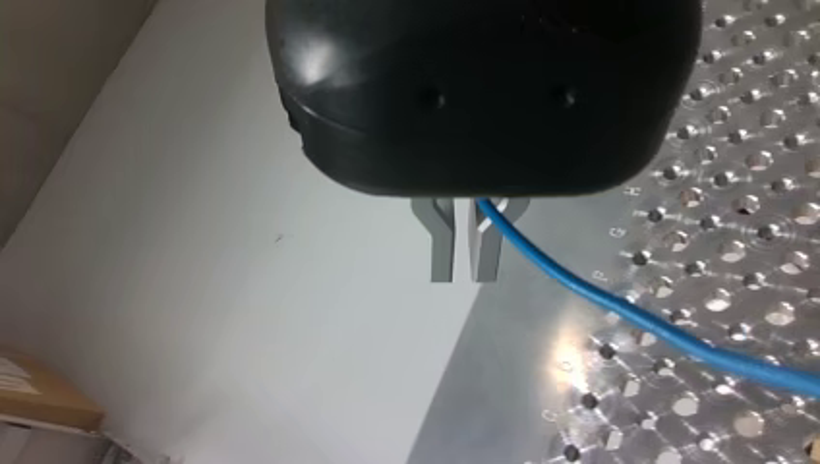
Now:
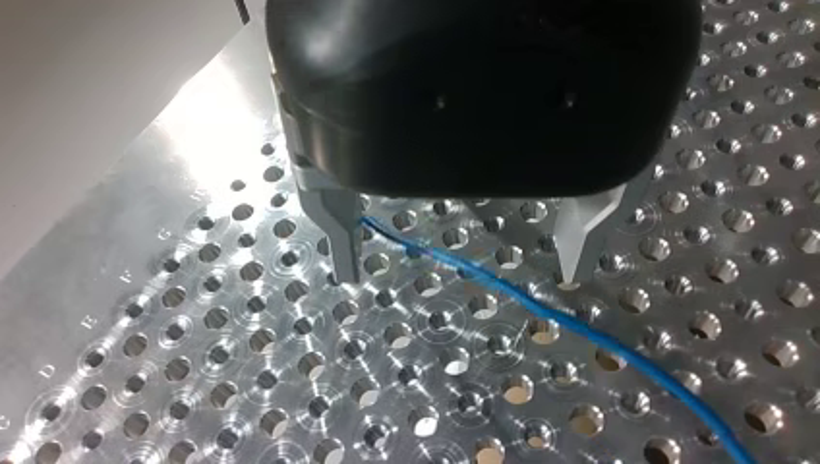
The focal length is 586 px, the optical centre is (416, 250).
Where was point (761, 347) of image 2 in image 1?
out of view
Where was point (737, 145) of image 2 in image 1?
out of view
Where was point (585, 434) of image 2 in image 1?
out of view
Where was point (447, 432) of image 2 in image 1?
out of view
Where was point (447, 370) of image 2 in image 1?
out of view
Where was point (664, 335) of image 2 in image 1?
out of view
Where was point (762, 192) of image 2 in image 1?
out of view
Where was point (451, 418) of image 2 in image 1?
out of view
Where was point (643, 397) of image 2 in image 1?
out of view
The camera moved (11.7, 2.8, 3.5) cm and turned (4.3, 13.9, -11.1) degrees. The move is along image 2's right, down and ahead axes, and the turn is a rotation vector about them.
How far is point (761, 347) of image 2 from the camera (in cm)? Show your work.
Same point in image 1: out of view, so can't triangulate
Depth by eye ≈ 16.5 cm
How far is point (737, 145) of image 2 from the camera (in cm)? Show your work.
Same point in image 1: out of view, so can't triangulate
Depth by eye ≈ 20.3 cm
